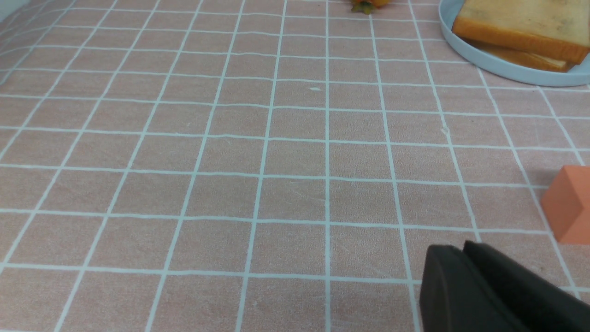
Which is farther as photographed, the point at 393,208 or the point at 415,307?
the point at 393,208

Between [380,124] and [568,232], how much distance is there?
0.148 m

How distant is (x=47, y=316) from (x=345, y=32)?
35.9 centimetres

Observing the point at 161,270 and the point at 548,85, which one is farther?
the point at 548,85

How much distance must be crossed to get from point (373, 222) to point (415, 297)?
0.175 feet

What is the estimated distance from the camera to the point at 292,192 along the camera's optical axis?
0.936 ft

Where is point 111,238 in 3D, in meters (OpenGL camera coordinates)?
(-0.114, -0.041, -0.257)

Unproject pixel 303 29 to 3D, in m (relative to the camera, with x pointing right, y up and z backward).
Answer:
(0.007, 0.149, -0.439)

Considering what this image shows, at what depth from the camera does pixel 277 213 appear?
0.272m

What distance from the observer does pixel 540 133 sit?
0.335 m

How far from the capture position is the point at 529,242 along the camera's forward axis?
10.35 inches

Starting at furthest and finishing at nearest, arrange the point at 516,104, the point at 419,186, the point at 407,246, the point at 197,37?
1. the point at 197,37
2. the point at 516,104
3. the point at 419,186
4. the point at 407,246

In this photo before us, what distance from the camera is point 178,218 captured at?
0.268 meters

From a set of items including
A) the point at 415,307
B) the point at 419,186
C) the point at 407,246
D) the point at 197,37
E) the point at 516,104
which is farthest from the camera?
the point at 197,37

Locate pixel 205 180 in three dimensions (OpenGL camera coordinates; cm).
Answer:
(-6.4, -0.6, -29.1)

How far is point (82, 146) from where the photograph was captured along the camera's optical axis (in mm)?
312

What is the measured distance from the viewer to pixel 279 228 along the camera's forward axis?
10.44 inches

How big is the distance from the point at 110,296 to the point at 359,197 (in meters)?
0.163

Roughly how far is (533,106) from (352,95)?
0.508 ft

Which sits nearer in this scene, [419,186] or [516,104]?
[419,186]

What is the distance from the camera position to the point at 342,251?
25.4cm

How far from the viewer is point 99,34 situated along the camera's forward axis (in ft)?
1.392
